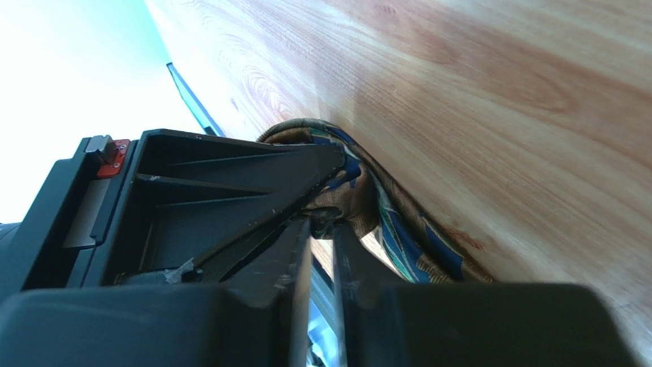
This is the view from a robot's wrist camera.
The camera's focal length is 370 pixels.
Prompt: Of the surface at <58, 285> and the surface at <109, 74>, which lies nearer to the camera?
Response: the surface at <58, 285>

Prompt: From this vantage point, how far off is the surface at <42, 26>?
Response: 22.2 in, roughly.

Prompt: Estimate the camera's range to the surface at <35, 206>.
Response: Close to 4.5 in.

Prompt: How far into the scene is the surface at <294, 288>, counting from the camera?
Response: That's 3.2 in.

Prompt: the depth at the surface at <404, 168>?
Response: About 5.1 in.

Prompt: Find the real distance, not the image one, between the surface at <42, 26> and the surface at <58, 285>.
Response: Best guess: 25.5 in.

Prompt: How far away does the surface at <228, 209> sit from the point where this was shot?
Response: Estimated at 5.4 in.

Prompt: Q: distance between the surface at <294, 288> and the surface at <228, 209>?
Response: Best guess: 2.5 in.

